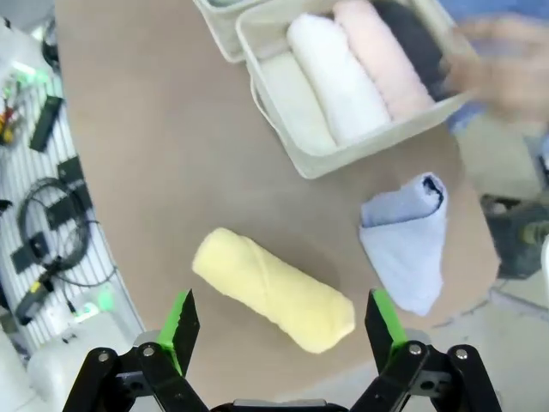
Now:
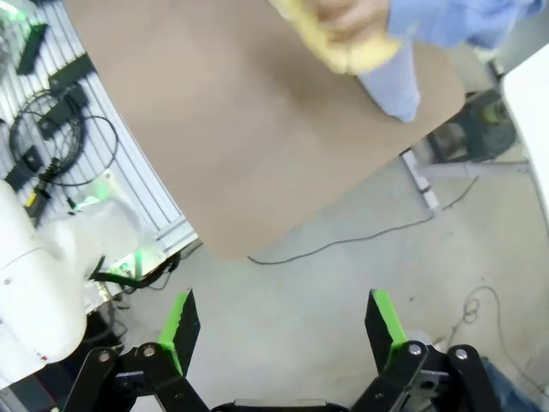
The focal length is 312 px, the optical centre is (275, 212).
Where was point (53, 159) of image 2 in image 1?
[57, 255]
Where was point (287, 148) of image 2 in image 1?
[278, 330]
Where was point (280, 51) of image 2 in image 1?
[287, 219]
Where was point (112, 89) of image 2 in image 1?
[106, 226]
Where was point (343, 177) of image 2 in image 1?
[333, 364]
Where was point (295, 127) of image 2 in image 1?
hidden
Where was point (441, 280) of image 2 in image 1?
hidden
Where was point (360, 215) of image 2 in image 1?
hidden
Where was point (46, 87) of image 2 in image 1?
[56, 175]
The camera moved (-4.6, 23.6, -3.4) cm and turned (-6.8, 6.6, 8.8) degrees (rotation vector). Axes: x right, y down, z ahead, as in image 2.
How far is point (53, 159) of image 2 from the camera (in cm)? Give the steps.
Match in image 1: (57, 255)
Lens distortion: too large to triangulate
Estimated depth ≈ 58.4 cm
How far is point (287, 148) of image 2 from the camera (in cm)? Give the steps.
Match in image 1: (278, 330)
Lens distortion: too large to triangulate
Estimated depth ≈ 51.4 cm
